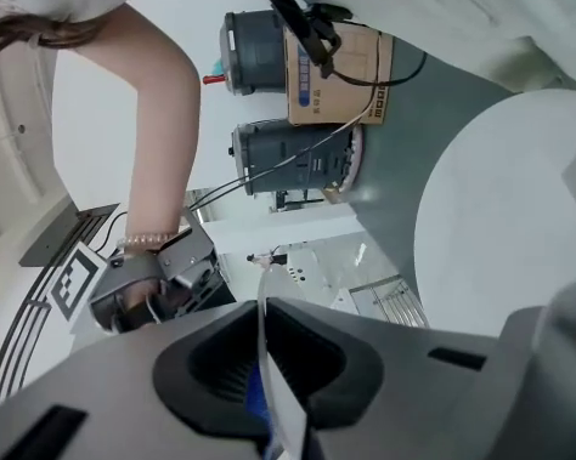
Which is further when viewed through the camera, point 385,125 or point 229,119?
point 229,119

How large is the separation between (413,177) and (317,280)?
9.489 ft

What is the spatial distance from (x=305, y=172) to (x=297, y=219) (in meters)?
0.416

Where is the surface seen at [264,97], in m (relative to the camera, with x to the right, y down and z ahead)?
(-0.225, -1.467, 1.720)

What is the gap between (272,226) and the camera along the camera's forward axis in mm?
1581

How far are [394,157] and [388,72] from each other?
0.562m

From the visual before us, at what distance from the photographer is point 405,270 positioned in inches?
47.23

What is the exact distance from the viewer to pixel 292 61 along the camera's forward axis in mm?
796

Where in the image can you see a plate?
[281, 422]

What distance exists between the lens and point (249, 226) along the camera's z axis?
5.146 feet

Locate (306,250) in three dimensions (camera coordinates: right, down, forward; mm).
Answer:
(432, 473, 4205)

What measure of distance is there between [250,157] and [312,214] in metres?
0.770

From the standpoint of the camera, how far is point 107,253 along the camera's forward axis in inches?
48.27

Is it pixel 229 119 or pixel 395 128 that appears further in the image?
pixel 229 119

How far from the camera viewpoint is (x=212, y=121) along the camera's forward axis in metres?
1.727

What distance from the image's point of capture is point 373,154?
133.3 centimetres

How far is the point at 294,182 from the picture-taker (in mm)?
1567

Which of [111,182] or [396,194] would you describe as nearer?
[396,194]
